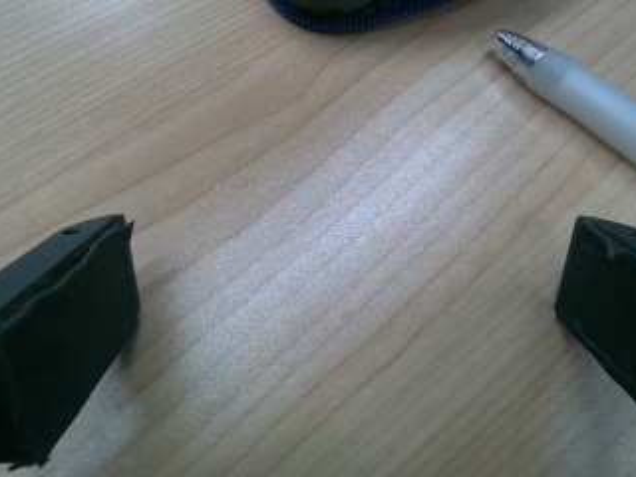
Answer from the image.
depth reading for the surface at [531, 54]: 11.6 centimeters
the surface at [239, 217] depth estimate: 10.6 centimeters
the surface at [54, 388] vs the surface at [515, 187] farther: The surface at [515, 187]
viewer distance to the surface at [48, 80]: 12.2 centimeters
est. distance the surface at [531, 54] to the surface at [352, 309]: 8.5 centimeters
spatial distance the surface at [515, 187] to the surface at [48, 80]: 13.2 centimeters
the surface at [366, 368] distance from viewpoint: 9.3 centimeters
